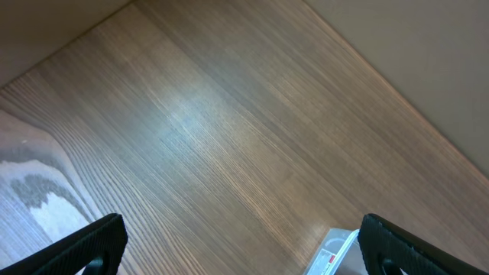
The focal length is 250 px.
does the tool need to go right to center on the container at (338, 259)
yes

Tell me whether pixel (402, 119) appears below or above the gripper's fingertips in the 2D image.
above

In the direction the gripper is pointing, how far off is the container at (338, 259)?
~16.1 cm

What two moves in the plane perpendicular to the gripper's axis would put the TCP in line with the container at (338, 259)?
13.0 cm right, then 22.8 cm down

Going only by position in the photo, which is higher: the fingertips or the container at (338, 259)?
the fingertips

